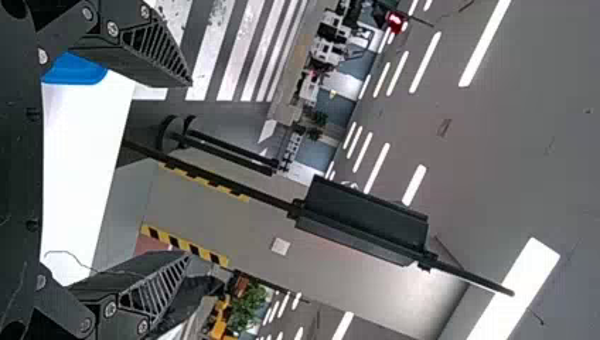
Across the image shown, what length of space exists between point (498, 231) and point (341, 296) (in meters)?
1.308

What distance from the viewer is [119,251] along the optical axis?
2.231 metres

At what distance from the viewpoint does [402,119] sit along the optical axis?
5.945 meters

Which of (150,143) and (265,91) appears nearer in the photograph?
(150,143)

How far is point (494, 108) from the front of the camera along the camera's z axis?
10.020 ft

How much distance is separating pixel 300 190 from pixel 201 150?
88.3 cm

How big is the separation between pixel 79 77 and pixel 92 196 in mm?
268

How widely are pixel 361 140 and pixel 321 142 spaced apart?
2.551 metres

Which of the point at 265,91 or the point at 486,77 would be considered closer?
the point at 486,77

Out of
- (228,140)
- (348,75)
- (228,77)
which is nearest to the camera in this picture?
(228,77)

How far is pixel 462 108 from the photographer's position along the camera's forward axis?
373.0 cm

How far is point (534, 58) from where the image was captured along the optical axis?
108.19 inches

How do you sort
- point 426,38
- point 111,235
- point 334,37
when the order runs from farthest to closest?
1. point 334,37
2. point 426,38
3. point 111,235

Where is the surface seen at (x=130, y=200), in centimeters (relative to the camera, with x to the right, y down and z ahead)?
(-118.2, 22.4, 212.2)

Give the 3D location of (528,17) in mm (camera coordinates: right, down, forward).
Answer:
(2316, -1533, 3085)

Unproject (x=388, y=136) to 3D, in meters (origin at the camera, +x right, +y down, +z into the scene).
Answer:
(1.837, -0.664, 6.416)

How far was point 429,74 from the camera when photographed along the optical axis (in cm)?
545.7

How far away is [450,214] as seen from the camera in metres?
3.060

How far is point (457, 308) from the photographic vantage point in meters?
2.406

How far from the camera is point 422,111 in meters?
5.025

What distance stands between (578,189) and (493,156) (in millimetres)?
985

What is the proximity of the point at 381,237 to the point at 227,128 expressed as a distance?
103.16 inches

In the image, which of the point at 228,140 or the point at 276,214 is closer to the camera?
the point at 276,214
